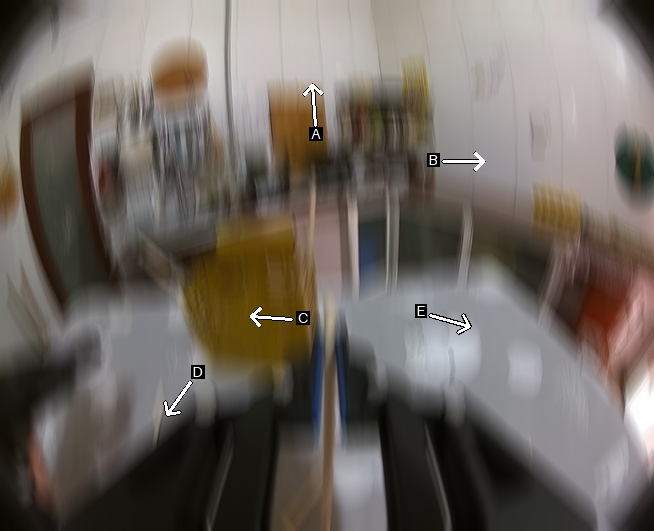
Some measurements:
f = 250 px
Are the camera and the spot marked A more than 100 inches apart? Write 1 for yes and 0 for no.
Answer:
0
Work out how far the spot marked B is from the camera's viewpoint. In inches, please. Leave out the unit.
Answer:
53.6
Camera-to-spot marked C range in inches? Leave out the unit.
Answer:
10.2
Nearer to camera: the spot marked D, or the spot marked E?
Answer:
spot marked D
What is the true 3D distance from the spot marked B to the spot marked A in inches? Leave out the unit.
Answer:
52.4
